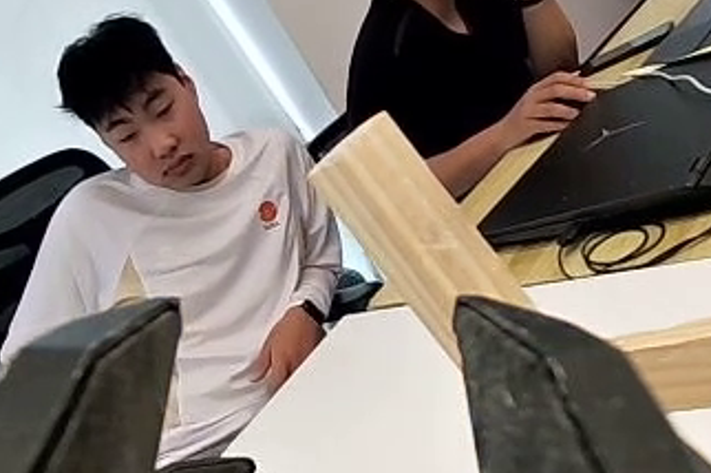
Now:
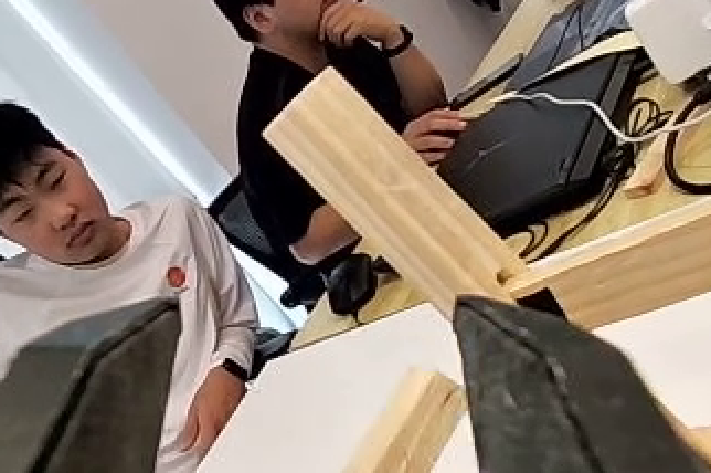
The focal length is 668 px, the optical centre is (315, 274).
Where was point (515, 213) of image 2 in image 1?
[629, 209]
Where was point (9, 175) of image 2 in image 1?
[120, 98]
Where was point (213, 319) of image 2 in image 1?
[297, 257]
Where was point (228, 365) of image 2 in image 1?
[307, 306]
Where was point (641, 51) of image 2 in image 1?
out of view
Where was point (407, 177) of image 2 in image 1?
moved
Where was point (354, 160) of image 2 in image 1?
moved
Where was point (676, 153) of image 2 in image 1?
out of view
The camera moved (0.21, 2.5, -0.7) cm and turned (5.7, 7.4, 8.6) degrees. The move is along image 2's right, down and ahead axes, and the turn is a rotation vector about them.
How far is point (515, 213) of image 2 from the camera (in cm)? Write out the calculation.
Same point in image 1: (629, 209)
Lens distortion: small
Corrected for the turn = (629, 209) rotated by (-5.7, -7.4, -8.6) degrees = (520, 240)
Disparity in y = 240 - 213 = 27 px
Pixels from centre = 240 - 274 = -34 px
Depth = (focal length * move down - pixels from centre * move ahead) / disparity = (668 * 2.5 - (-34) * (-0.7)) / 27 = (1670 - 23.8) / 27 = 1646.2 / 27 = 61.0 cm
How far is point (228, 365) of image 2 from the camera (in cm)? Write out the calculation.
Same point in image 1: (307, 306)
Lens distortion: small
Corrected for the turn = (307, 306) rotated by (-5.7, -7.4, -8.6) degrees = (230, 381)
Disparity in y = 381 - 365 = 16 px
Pixels from centre = 381 - 274 = 107 px
Depth = (focal length * move down - pixels from centre * move ahead) / disparity = (668 * 2.5 - 107 * (-0.7)) / 16 = (1670 - (-74.9)) / 16 = 1744.9 / 16 = 109.1 cm
